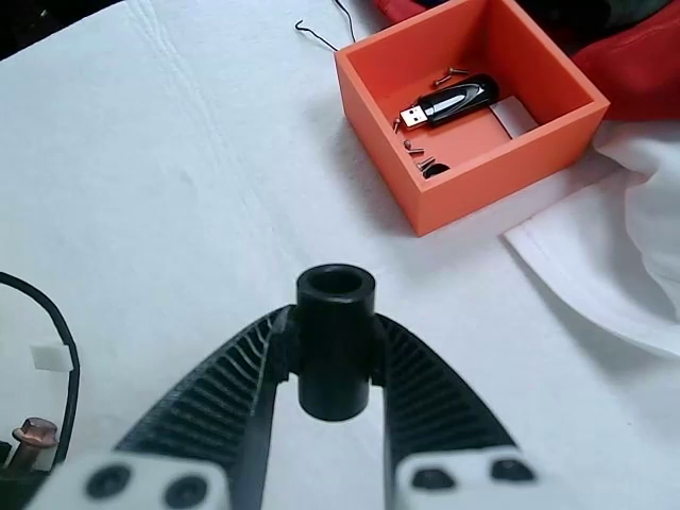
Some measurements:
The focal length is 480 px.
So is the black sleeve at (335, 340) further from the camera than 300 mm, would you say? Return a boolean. false
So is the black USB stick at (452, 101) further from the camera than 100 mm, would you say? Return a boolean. true
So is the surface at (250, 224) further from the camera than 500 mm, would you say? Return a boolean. false
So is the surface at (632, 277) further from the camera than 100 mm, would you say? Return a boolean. true
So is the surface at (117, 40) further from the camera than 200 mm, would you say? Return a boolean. true
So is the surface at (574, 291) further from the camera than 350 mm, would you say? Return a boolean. false
